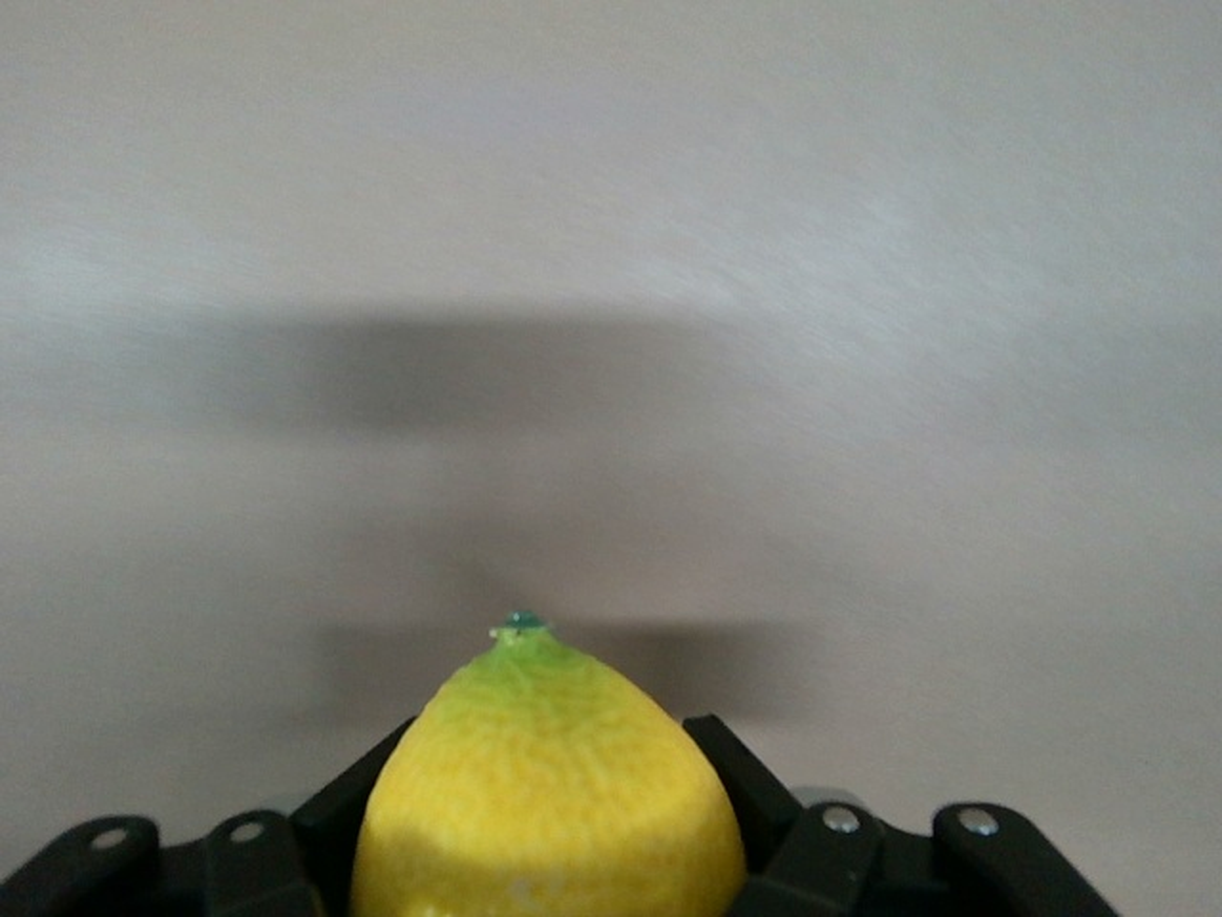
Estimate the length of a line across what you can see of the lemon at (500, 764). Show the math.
Physical span ≈ 5.0 cm
Endpoints: (386, 764), (709, 764)
Span in pixels = 709 − 386 = 323 px
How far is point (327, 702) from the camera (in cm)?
19.3
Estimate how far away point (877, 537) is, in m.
0.179
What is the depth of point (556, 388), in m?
0.176
